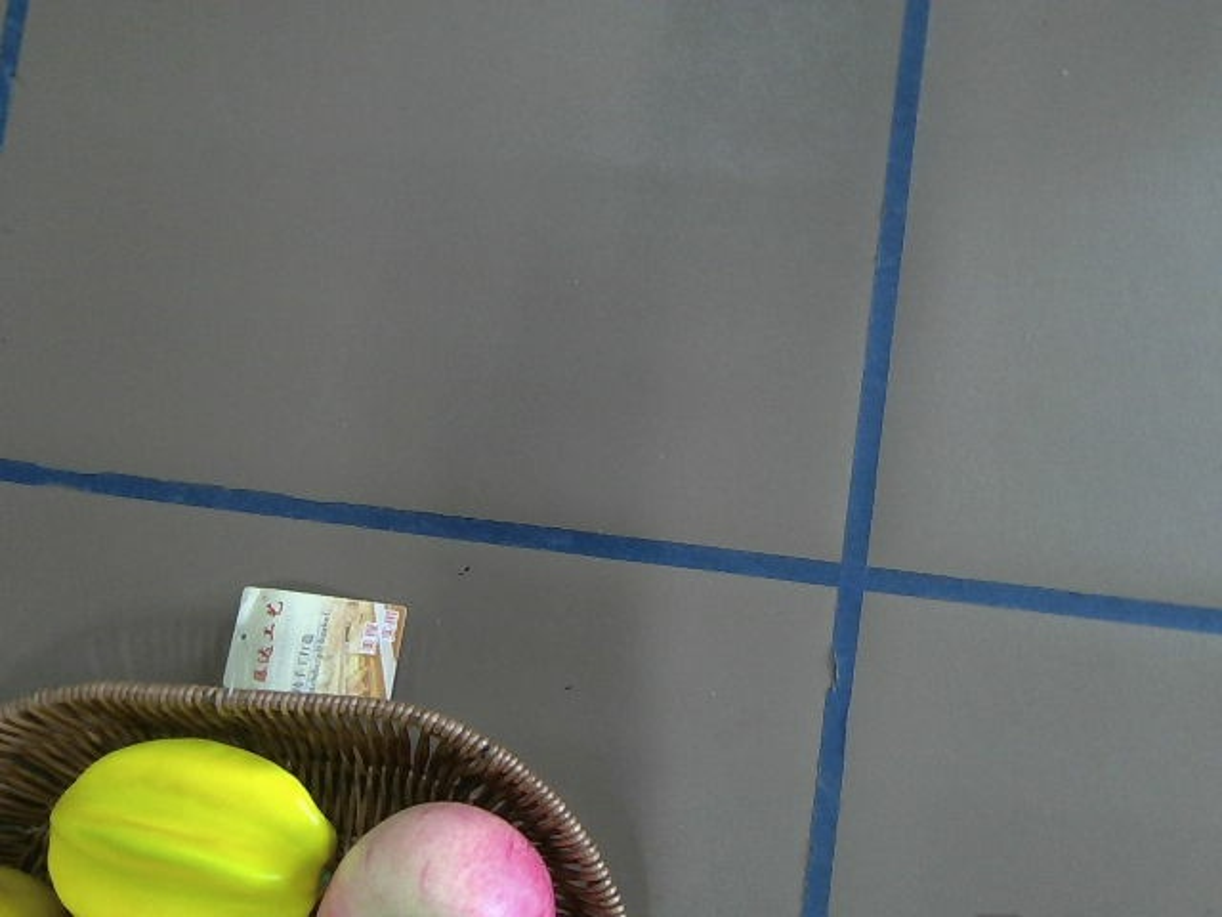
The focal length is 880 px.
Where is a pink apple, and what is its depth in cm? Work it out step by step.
Location: (440, 858)
Edges: (342, 859), (541, 859)
Size in the image = 541 - 342 = 199 px
Actual size ~ 6.8 cm
Depth = focal length * actual size / size in the image = 880 * 6.8 / 199 = 30.1 cm
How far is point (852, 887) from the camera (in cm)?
35.6
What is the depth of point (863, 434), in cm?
36.4
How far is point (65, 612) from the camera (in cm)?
38.5
